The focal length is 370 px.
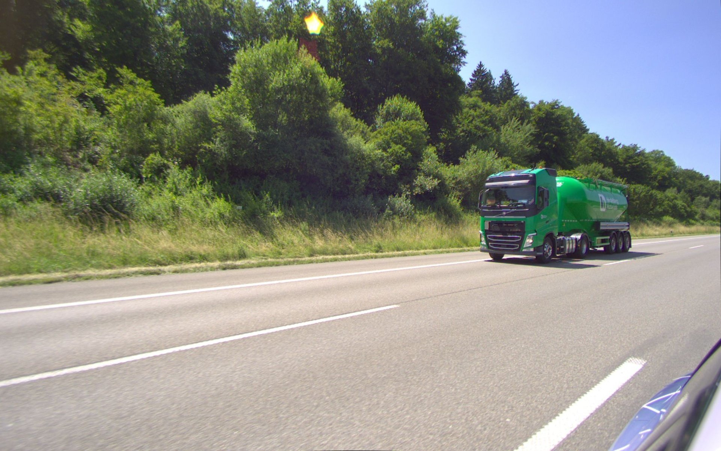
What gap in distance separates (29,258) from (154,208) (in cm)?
501

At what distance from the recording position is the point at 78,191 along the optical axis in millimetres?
14529

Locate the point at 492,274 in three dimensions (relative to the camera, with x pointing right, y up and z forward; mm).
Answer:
(4068, -1528, 11063)

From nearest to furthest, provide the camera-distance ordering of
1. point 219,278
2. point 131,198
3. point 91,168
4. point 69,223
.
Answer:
point 219,278, point 69,223, point 131,198, point 91,168

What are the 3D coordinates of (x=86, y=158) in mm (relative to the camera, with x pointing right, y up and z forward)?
(-12719, 2856, 17624)

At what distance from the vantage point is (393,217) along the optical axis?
2470 cm

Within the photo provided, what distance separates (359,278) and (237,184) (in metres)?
12.2

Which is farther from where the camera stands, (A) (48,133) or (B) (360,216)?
(B) (360,216)

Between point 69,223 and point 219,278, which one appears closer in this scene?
point 219,278

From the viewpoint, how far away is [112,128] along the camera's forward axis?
790 inches

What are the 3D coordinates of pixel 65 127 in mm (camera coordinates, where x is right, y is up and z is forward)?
(-13387, 4154, 17216)

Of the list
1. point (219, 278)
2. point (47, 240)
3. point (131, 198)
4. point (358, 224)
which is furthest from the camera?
point (358, 224)

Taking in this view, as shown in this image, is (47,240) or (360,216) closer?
(47,240)

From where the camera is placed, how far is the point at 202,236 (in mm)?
15731

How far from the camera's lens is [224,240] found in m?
16.1

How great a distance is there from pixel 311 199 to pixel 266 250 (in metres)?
8.26

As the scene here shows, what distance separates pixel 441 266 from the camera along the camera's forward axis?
43.4ft

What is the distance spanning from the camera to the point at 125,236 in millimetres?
14025

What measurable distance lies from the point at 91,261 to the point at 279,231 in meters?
7.99

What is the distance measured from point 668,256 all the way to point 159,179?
81.0 feet

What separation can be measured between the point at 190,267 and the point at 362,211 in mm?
12848

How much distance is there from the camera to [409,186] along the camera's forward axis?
1159 inches

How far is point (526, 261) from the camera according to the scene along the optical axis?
14.8 meters
